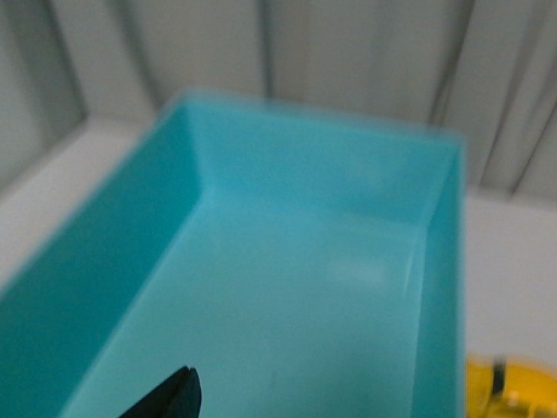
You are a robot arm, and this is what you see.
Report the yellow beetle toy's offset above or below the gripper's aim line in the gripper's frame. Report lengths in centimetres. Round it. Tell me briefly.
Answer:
That's 15 centimetres down, gripper frame.
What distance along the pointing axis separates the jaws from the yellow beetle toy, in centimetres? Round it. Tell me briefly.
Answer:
Approximately 14 centimetres.
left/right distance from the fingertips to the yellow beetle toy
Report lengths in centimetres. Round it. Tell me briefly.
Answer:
Approximately 11 centimetres to the right.
